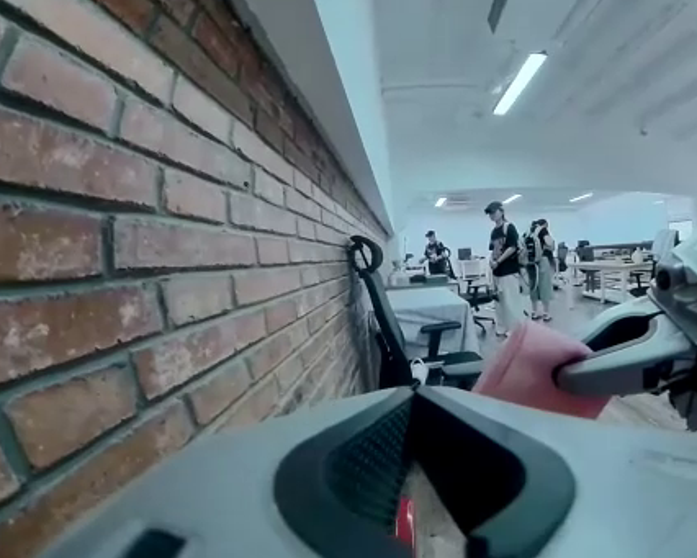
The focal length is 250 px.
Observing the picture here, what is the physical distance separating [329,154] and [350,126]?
0.247 metres

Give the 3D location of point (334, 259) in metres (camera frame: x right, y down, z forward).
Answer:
(-0.050, -0.069, 0.886)

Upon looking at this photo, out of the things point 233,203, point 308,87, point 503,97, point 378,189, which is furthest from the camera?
point 503,97

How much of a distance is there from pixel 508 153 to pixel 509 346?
429.9cm

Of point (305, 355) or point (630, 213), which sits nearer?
point (305, 355)

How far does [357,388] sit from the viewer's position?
1.020 meters

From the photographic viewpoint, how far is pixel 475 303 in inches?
116.32

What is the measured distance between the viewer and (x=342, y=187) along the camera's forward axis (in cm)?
107.9

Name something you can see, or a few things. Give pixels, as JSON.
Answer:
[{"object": "red box", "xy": [404, 522]}]

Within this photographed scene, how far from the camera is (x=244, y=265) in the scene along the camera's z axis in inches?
15.34

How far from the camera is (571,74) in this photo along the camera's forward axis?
1717mm

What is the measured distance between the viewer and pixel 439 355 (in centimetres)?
135.9

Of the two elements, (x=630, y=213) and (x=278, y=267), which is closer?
(x=278, y=267)

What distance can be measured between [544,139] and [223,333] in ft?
15.350

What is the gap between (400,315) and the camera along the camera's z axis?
1.485 metres

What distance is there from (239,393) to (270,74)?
0.594 m

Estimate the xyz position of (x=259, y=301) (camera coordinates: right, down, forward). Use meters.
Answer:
(-0.151, 0.038, 0.421)

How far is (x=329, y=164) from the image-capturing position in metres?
0.888
